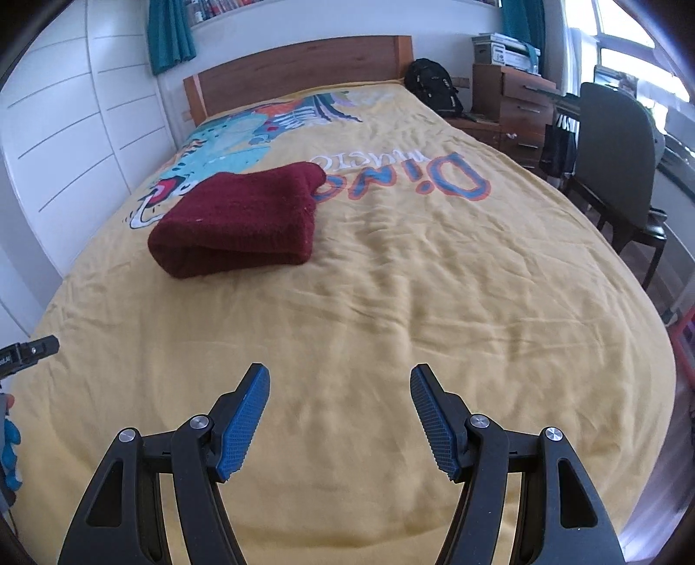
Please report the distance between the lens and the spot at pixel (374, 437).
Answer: 7.1 inches
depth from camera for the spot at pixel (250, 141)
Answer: 34.7 inches
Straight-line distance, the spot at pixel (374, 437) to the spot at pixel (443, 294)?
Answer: 6.1 inches
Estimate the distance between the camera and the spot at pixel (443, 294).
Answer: 10.2 inches
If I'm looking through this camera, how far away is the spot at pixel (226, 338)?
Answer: 10.2 inches
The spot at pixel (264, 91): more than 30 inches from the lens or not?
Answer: yes
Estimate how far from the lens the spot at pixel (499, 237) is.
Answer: 12.1 inches
